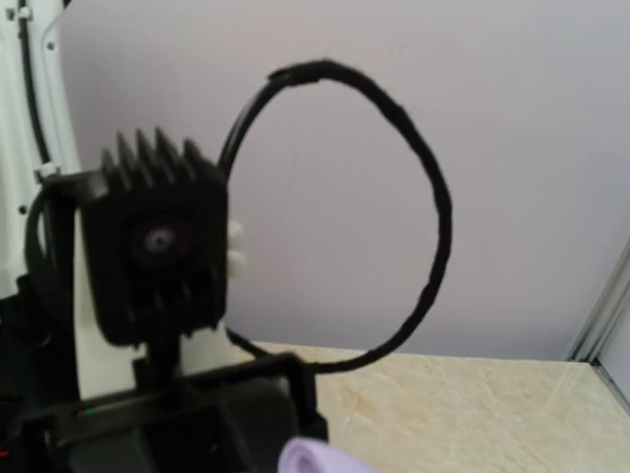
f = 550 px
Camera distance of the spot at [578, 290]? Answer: 31.2 inches
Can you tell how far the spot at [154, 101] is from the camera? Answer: 22.1 inches
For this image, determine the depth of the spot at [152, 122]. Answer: 22.5 inches
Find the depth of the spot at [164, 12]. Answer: 20.4 inches
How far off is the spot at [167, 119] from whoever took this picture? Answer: 22.6 inches
